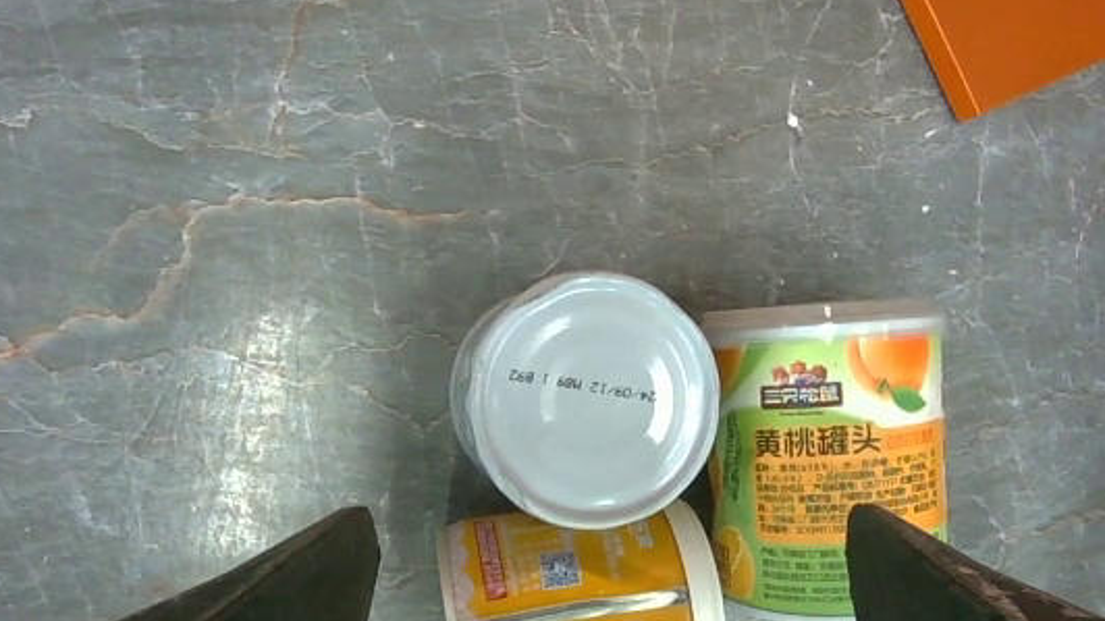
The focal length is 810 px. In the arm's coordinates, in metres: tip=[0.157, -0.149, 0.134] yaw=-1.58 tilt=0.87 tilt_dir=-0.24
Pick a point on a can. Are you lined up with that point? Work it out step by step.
Can: at (829, 424)
Where the gripper would land if lowered vertically: (553, 492)
Offset right in the picture: about 0.075 m
Offset up in the picture: about 0.015 m
Picture right, in the arm's axes = (cos(yaw), sin(yaw)) = (cos(-1.58), sin(-1.58)) = (-0.009, -1.000)
Picture up, in the arm's axes = (-sin(yaw), cos(yaw)) = (1.000, -0.009)
Move = offset right * picture right + offset up * picture up = 0.075 * (-0.009, -1.000) + 0.015 * (1.000, -0.009) = (0.014, -0.075) m
Goal = tip + move = (0.157, -0.149) + (0.014, -0.075) = (0.171, -0.224) m
Distance to move = sqrt(0.014^2 + (-0.075)^2) = 0.076 m
Lined up (within 0.02 m)? 0.076 >= 0.02, so no
